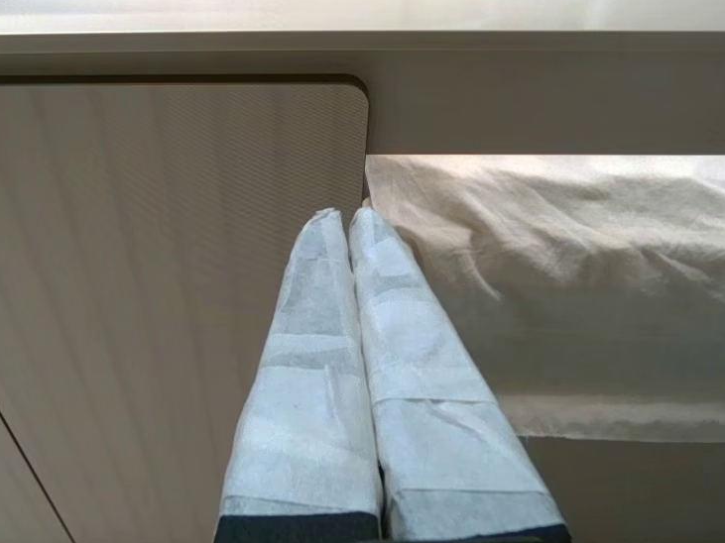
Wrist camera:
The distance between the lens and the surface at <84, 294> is 0.600 metres.
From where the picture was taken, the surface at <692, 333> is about 0.842 metres away.
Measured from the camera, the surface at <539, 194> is 0.829 metres away.
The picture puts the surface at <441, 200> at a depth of 0.814 metres.
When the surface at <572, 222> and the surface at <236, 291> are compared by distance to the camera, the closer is the surface at <236, 291>.
